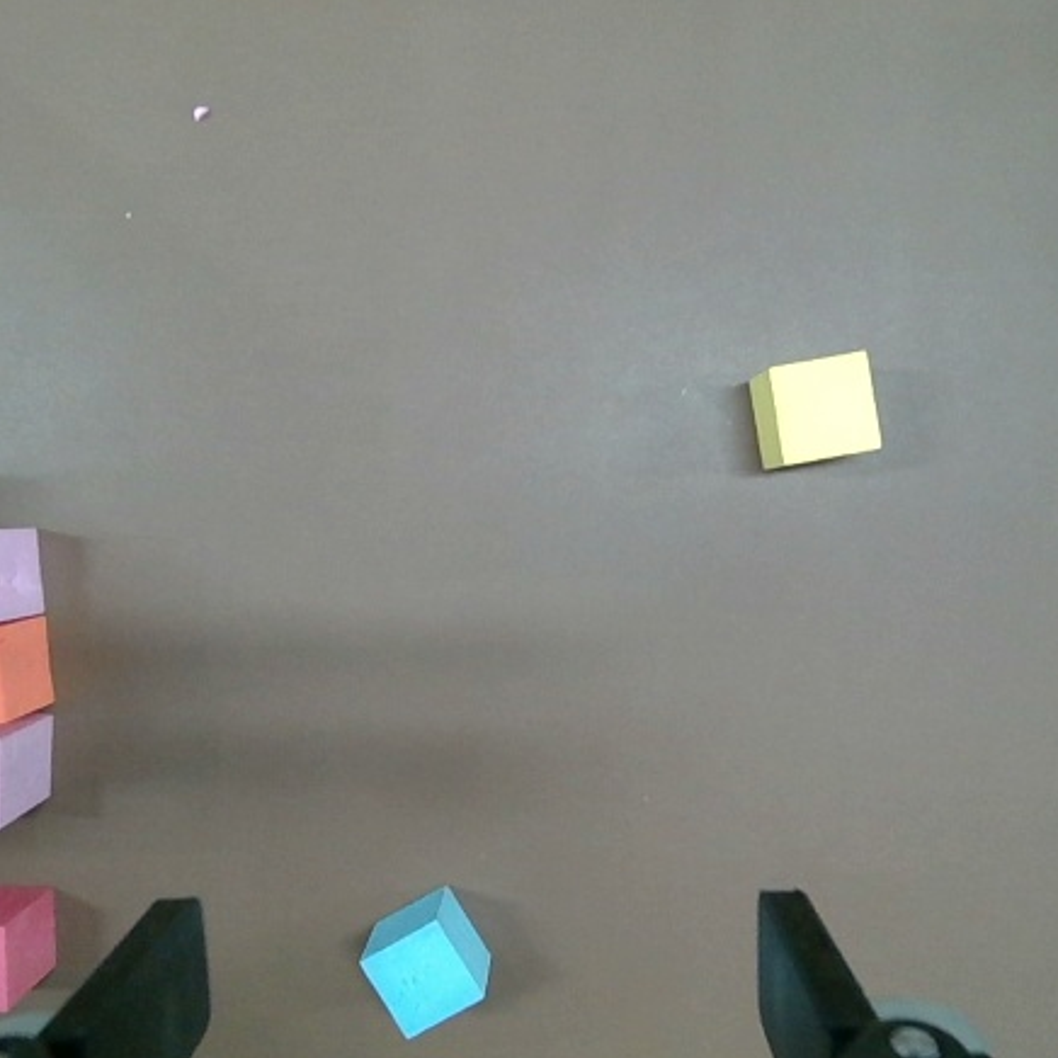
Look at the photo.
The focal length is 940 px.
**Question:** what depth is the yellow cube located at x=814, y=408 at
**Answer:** Approximately 550 mm.

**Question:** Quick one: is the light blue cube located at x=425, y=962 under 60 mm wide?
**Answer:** Nope.

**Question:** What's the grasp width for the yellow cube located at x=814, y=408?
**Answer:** Approximately 72 mm.

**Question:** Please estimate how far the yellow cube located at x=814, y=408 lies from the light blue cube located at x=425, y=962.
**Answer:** Approximately 419 mm.

